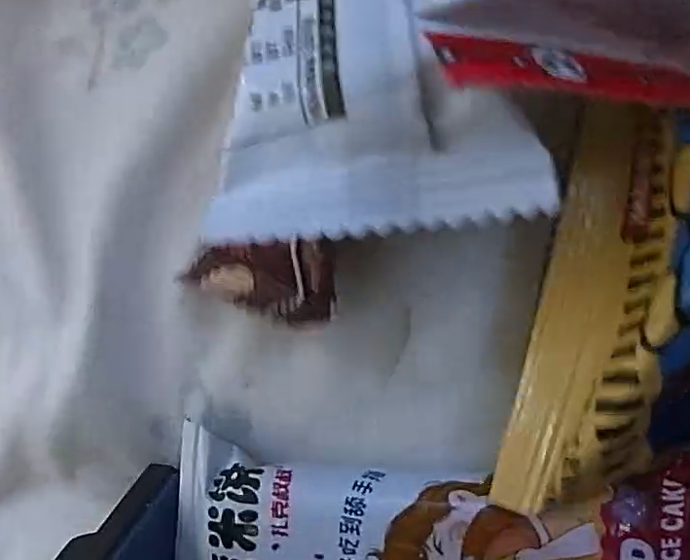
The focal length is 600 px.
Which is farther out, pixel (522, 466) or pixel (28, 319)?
Pixel (28, 319)
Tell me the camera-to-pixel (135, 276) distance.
About 10.9 cm
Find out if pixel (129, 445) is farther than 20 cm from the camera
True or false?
False
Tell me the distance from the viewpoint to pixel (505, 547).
About 8.1 cm
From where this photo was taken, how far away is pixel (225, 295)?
About 10.3 cm
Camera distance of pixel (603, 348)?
About 7.3 cm
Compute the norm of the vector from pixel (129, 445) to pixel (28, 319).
About 3.4 cm
